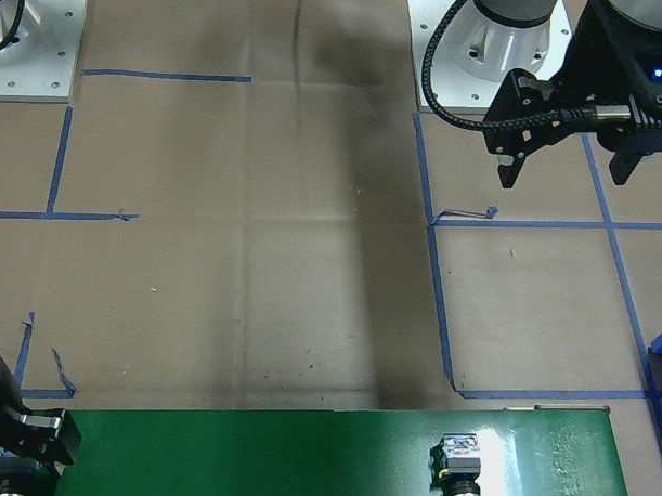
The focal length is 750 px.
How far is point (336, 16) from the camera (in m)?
1.139
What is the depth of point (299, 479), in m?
0.744
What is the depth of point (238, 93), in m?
1.081
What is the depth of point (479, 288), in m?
0.940
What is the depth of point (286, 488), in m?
0.738
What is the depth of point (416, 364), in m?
0.883
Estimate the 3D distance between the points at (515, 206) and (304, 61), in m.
0.378
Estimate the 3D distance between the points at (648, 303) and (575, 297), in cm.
9.2
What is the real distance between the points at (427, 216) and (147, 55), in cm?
47.5
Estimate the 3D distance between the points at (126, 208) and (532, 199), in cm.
53.9
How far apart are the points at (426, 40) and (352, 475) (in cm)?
68.8
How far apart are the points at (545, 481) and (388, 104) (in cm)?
57.6
